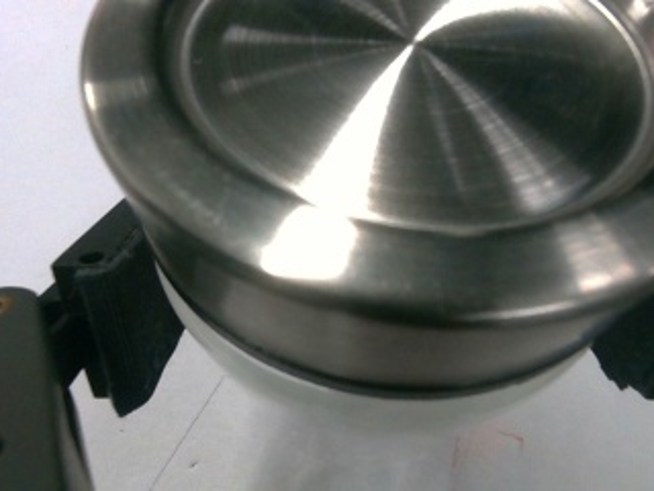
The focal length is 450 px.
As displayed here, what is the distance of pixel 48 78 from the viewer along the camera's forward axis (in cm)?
26.3

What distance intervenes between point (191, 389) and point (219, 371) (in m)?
0.012

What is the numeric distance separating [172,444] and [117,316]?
107 millimetres

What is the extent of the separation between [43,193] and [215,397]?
0.137 m

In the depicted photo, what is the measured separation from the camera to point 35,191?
221mm

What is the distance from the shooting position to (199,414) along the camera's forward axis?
0.166m

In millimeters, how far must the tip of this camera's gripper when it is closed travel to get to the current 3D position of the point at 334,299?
58

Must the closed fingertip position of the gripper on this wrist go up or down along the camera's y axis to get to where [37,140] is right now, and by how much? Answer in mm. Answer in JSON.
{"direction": "up", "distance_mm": 51}

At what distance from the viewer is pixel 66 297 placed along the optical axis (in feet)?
0.244

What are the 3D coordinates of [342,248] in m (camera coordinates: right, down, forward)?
(0.002, 0.000, 0.052)

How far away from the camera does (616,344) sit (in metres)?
0.082

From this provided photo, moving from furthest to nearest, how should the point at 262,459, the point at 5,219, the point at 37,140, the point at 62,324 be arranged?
the point at 37,140 > the point at 5,219 > the point at 262,459 > the point at 62,324

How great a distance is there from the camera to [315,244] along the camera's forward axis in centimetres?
5.3

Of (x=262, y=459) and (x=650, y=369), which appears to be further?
(x=262, y=459)

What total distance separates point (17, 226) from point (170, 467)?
5.33 inches

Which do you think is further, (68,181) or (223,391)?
(68,181)

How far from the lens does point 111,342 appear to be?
2.99 inches

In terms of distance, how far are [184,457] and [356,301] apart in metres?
0.139

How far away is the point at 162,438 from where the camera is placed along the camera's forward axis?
162mm

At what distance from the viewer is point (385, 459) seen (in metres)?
0.156

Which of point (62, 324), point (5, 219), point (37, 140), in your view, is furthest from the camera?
point (37, 140)

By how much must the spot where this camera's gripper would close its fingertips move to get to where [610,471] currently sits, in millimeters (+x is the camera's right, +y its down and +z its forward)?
(91, 85, 44)

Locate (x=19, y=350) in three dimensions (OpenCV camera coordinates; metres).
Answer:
(-0.042, 0.014, 0.061)

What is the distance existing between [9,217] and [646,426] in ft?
0.936

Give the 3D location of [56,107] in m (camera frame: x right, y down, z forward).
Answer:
(-0.150, -0.076, 0.250)

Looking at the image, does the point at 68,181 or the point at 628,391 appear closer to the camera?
the point at 628,391

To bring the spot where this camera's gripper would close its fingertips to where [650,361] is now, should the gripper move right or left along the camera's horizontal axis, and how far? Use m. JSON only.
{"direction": "right", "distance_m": 0.048}
